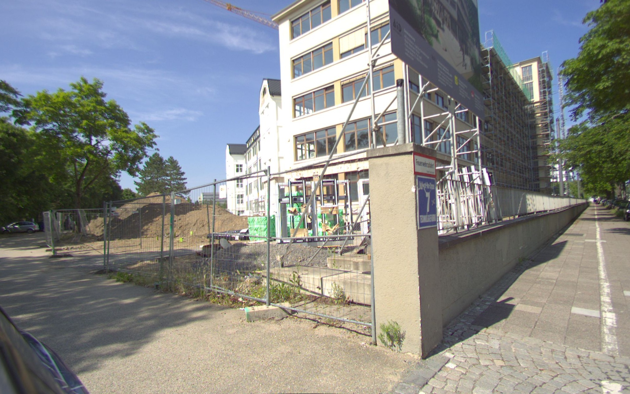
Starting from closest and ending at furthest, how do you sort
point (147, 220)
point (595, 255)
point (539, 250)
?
point (595, 255) < point (539, 250) < point (147, 220)

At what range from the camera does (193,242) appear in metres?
18.9

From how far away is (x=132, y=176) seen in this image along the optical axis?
23.8 metres

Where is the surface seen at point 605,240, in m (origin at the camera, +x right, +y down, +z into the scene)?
(10.26, 1.52, 11.37)

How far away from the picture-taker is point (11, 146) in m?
29.8

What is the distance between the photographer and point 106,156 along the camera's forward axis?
2403 cm

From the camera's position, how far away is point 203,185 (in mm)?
5973

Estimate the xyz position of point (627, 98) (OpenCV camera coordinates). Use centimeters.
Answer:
(1231, -366, 1269)

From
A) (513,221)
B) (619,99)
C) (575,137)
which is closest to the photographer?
(513,221)

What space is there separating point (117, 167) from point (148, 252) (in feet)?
35.2

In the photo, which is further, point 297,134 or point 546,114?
point 546,114

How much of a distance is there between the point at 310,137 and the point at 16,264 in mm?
24473

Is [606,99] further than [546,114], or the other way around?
[546,114]

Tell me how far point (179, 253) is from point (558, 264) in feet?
43.9

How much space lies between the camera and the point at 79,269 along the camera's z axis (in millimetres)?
10711

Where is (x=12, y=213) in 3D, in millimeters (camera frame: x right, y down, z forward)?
(-39374, 2265, 43340)

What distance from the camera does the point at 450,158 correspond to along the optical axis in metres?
31.6

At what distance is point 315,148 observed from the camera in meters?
36.7

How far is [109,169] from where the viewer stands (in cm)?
2292

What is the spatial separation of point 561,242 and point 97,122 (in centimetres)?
2735

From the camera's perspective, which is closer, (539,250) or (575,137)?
(539,250)

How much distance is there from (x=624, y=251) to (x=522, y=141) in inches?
2272

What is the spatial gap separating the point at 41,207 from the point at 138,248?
146ft
